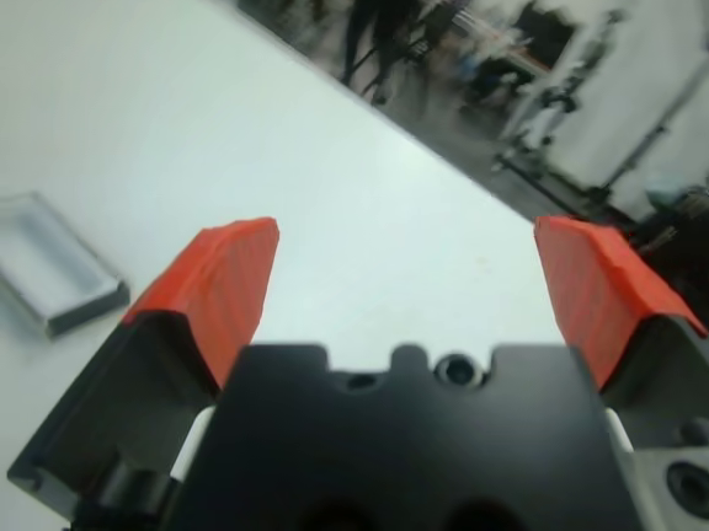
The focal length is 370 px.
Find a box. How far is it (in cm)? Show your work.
Position in the image: (54, 266)
Edges: (13, 300), (78, 236)
Size in the image = √((78 - 13)² + (300 - 236)²) = 91 px
Real size ≈ 5.0 cm
Depth = focal length × real size / size in the image = 370 × 5.0 / 91 = 20.3 cm
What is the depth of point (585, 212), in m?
2.218
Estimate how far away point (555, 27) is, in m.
2.303
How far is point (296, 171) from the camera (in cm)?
42.1
